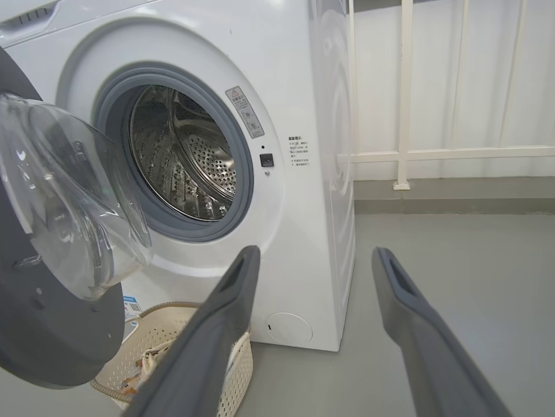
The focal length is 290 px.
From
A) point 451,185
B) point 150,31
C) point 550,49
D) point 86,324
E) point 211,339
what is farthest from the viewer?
point 451,185

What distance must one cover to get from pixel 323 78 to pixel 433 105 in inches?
34.09

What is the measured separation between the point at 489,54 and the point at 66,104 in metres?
1.254

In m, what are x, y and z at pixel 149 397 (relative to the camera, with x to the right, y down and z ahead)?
(-0.026, 0.039, 0.061)

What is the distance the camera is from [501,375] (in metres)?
0.505

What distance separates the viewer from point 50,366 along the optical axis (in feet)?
0.929

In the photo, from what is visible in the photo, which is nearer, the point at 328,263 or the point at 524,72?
the point at 328,263

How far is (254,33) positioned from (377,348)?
2.107ft

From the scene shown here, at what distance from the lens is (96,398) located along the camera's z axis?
64.3 cm

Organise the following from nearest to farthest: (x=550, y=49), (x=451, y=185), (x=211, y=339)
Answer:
(x=211, y=339)
(x=550, y=49)
(x=451, y=185)

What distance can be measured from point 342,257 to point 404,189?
726 mm

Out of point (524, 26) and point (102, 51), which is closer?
point (102, 51)

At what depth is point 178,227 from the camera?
2.046ft

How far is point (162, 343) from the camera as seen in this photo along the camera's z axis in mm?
693

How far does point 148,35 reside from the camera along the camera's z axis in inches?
17.33

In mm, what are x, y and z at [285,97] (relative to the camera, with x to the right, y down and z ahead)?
(12, -157, 405)

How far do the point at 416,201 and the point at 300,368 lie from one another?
810mm

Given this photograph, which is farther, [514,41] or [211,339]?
[514,41]

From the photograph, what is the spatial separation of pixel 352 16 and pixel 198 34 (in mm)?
822

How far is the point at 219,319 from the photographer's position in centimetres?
8.0

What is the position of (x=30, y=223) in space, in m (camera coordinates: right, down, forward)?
(-0.249, 0.015, 0.308)

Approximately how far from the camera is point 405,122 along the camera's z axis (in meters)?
1.083

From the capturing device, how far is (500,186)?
108.8cm
